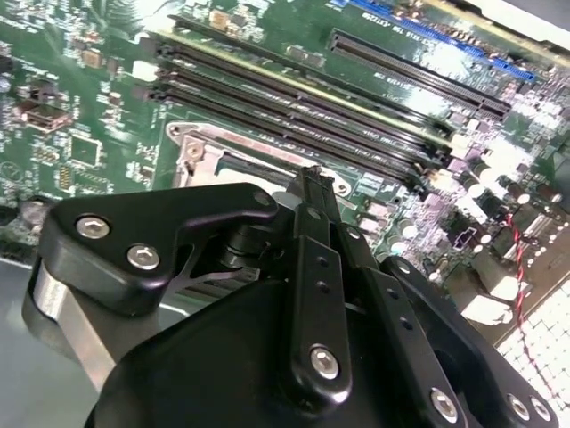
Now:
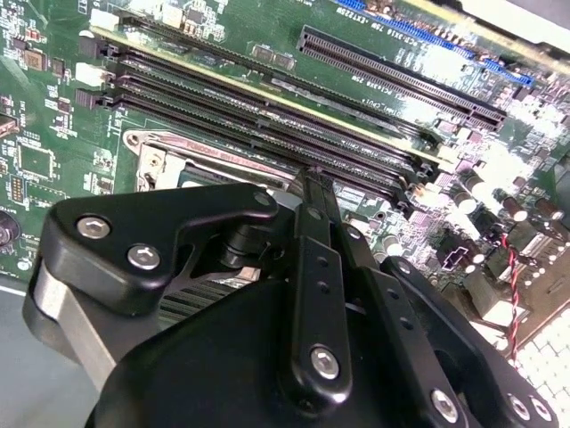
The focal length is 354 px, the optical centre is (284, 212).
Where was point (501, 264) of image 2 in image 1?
[506, 245]
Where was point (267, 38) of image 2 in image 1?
[300, 40]
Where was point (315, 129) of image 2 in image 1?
[340, 121]
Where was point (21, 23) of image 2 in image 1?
[83, 26]
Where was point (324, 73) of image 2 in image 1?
[350, 70]
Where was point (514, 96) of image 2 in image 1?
[517, 91]
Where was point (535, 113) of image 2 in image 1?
[536, 106]
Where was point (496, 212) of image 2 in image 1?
[501, 197]
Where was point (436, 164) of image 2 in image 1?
[450, 150]
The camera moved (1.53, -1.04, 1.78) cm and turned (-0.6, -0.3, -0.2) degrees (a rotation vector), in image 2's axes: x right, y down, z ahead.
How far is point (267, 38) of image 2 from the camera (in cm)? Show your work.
In image 1: (300, 40)
Lens distortion: small
Without the rotation = (300, 40) rotated by (0.6, 0.3, 0.2) degrees = (303, 35)
Shift in x = 303 − 267 = 36 px
Pixels from centre = 303 − 284 = 19 px
Depth = (focal length × move right − pixels from centre × move ahead) ÷ shift = (354 × 1.53 − 19 × 1.78) ÷ 36 = (541.62 − 33.82) ÷ 36 = 507.8 ÷ 36 = 14.1 cm
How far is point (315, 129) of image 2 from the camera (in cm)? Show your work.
In image 1: (340, 121)
Lens distortion: small
Without the rotation = (340, 121) rotated by (0.6, 0.3, 0.2) degrees = (342, 117)
Shift in x = 342 − 315 = 27 px
Pixels from centre = 342 − 284 = 58 px
Depth = (focal length × move right − pixels from centre × move ahead) ÷ shift = (354 × 1.53 − 58 × 1.78) ÷ 27 = (541.62 − 103.24) ÷ 27 = 438.38 ÷ 27 = 16.2 cm
